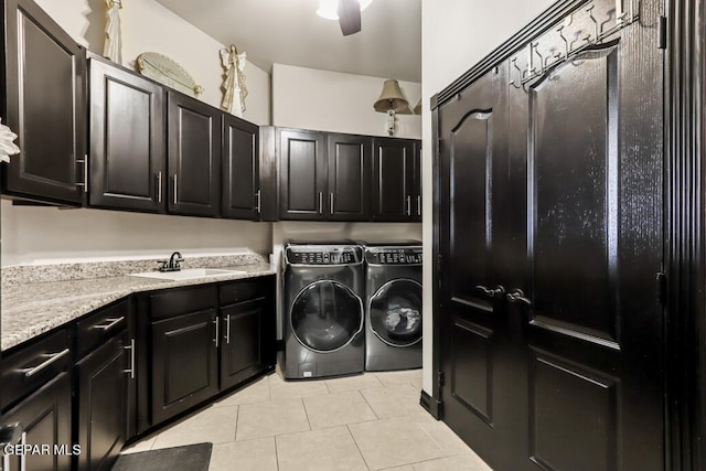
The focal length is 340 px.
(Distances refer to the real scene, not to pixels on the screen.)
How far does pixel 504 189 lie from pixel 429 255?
2.63 feet

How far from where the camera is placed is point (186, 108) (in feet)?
7.71

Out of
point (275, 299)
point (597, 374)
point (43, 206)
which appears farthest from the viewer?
point (275, 299)

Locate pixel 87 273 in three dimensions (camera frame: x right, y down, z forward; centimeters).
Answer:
(-173, 24, 218)

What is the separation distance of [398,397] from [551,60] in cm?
226

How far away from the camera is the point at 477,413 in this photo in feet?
5.88

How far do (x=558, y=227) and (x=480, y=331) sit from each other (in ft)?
2.38

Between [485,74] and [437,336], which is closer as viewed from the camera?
[485,74]

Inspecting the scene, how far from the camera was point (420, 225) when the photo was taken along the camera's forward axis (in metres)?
3.81

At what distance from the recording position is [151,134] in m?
2.13

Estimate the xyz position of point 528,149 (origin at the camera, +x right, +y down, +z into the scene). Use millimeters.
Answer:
(751, -367, 1430)

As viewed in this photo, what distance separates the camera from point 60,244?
6.82 ft

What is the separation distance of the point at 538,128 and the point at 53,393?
210cm

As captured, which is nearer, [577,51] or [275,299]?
[577,51]

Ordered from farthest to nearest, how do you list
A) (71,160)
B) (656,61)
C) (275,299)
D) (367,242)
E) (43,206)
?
(367,242)
(275,299)
(43,206)
(71,160)
(656,61)

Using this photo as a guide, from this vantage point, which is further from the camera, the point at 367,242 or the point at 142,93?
the point at 367,242

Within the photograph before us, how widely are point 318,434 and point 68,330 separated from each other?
141 centimetres

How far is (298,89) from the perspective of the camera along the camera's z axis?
11.3 feet

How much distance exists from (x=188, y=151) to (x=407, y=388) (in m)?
2.42

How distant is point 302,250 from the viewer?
2.79m

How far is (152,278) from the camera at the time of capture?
2.20 m

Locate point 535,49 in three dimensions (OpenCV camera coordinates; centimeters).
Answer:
(76, -78, 140)

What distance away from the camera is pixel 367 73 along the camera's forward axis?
11.9 ft
